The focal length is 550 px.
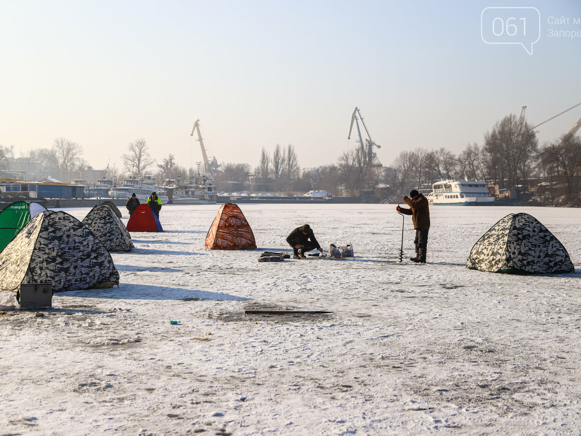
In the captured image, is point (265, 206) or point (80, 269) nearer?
point (80, 269)

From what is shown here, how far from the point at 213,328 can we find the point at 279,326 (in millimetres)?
763

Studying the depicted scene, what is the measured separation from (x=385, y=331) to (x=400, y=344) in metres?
0.54

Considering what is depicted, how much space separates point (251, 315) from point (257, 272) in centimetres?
399

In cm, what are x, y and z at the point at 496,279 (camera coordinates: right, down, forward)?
(375, 112, 1015)

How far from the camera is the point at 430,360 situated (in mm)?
5108

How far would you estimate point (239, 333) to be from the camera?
20.0 ft

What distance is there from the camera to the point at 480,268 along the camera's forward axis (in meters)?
11.3

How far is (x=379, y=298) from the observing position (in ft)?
27.2

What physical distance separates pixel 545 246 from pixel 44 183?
2785 inches

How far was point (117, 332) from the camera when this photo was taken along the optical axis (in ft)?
20.1

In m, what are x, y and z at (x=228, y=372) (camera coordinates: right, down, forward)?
(-0.54, 1.33, 4.76)

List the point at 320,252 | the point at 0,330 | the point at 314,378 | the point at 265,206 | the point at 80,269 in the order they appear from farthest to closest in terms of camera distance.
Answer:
the point at 265,206
the point at 320,252
the point at 80,269
the point at 0,330
the point at 314,378

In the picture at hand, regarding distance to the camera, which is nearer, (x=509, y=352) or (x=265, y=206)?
(x=509, y=352)

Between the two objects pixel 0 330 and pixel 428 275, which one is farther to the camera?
pixel 428 275

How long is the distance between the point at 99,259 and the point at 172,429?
5767 mm

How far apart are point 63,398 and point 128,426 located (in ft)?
2.56

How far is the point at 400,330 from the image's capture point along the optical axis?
6291 millimetres

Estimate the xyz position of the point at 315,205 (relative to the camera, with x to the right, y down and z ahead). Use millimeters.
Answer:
(3307, -1633, 74891)

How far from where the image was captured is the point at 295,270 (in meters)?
11.4

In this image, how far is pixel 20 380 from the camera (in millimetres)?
4485

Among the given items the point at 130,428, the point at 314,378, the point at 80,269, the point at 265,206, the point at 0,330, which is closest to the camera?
the point at 130,428

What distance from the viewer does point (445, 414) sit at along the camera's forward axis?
3871 millimetres
